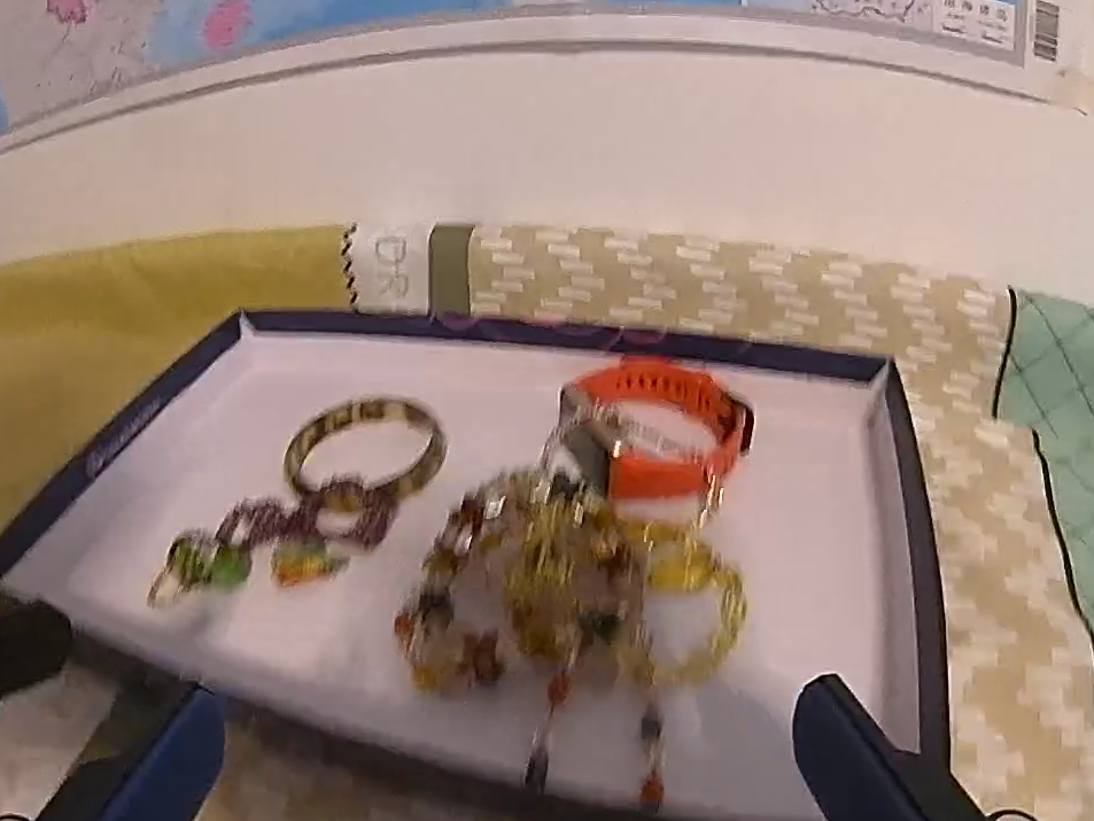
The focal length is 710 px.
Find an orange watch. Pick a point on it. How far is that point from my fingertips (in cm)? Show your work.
Where the fingertips would meet: pixel (512, 679), depth: about 12.9 cm
Orange watch: pixel (623, 459), depth: about 22.3 cm
Ahead = object depth - fingertip depth = 22.3 - 12.9 = 9.4 cm
Right of the fingertips: about 3.6 cm
Down from the fingertips: about -4.5 cm
Distance = sqrt(ahead^2 + right^2 + down^2) = sqrt(9.4^2 + 3.6^2 + (-4.5)^2) = 11.0 cm
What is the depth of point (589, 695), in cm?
18.0
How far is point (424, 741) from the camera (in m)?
0.176
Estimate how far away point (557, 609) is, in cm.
18.5
